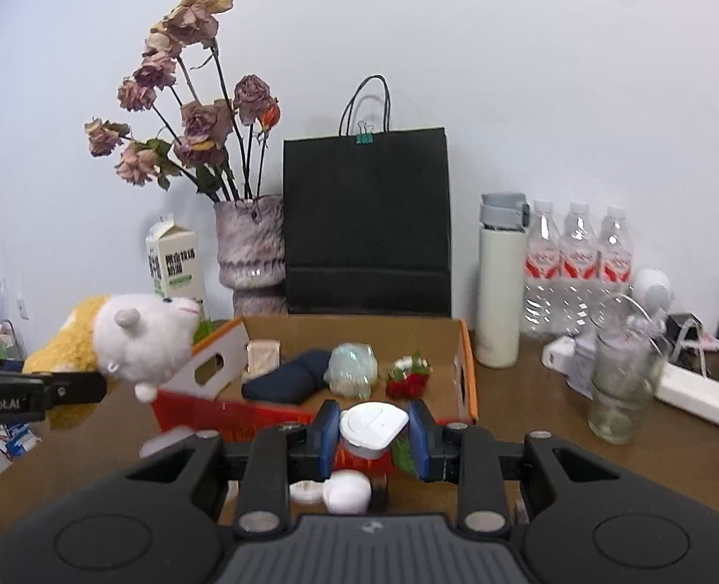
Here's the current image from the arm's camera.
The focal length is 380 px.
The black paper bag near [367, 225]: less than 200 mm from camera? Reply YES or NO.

NO

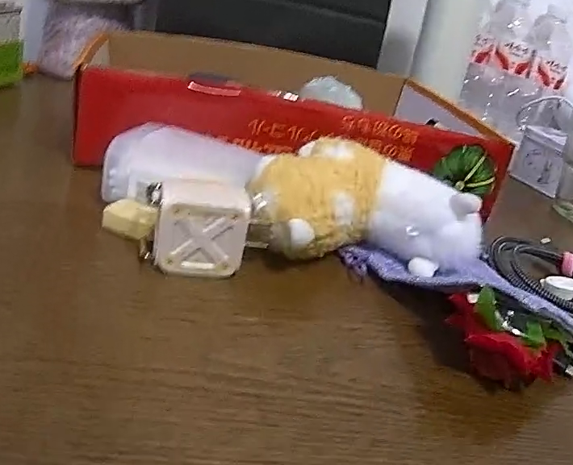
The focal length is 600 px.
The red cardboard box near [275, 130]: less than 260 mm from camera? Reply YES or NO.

NO

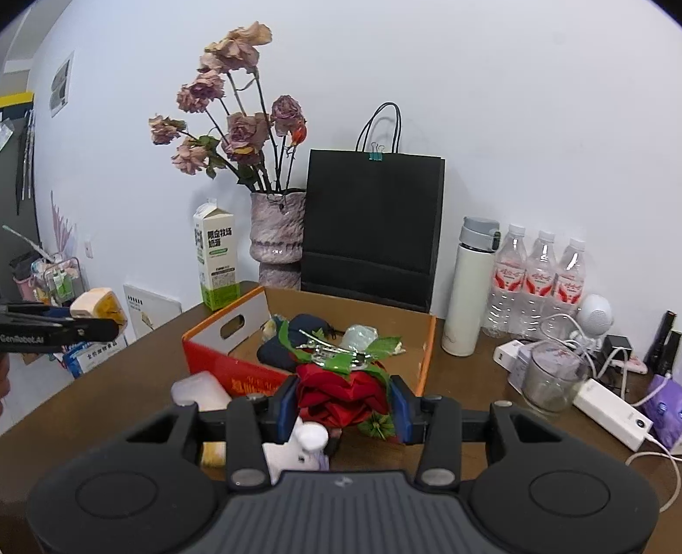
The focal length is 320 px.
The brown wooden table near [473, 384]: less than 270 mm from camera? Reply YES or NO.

NO

